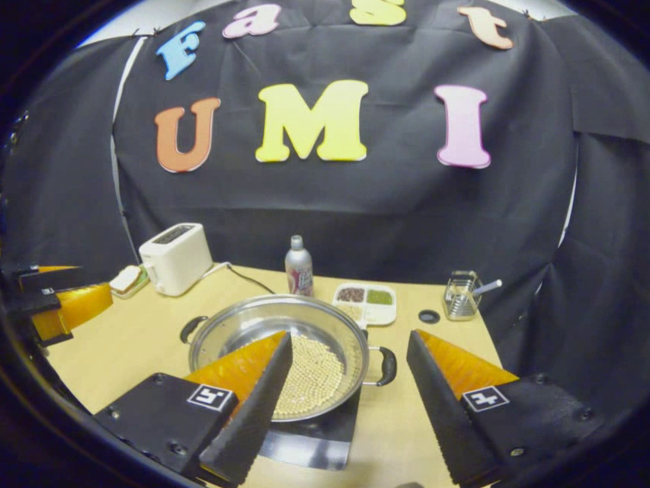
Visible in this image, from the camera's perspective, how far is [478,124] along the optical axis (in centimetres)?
28.7

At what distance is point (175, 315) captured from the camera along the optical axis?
0.983 ft

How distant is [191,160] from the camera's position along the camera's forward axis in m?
0.415

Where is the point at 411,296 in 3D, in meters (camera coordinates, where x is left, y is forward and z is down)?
(-0.125, 0.333, 0.088)

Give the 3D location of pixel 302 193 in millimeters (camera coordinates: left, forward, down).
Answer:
(39, 400, -95)

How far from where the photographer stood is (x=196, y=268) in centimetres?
36.8

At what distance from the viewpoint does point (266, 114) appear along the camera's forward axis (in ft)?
1.175

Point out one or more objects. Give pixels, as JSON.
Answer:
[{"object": "pot", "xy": [318, 372]}]

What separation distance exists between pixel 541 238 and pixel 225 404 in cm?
52.2

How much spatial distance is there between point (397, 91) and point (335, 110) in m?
0.105

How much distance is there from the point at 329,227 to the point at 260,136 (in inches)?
8.58

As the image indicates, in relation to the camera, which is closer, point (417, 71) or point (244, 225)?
point (417, 71)

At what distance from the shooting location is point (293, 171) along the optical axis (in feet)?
1.277

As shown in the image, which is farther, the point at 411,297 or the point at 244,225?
the point at 244,225

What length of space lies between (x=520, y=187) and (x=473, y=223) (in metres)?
0.119

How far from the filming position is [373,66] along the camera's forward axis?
0.957 feet

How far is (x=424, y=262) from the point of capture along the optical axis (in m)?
0.404
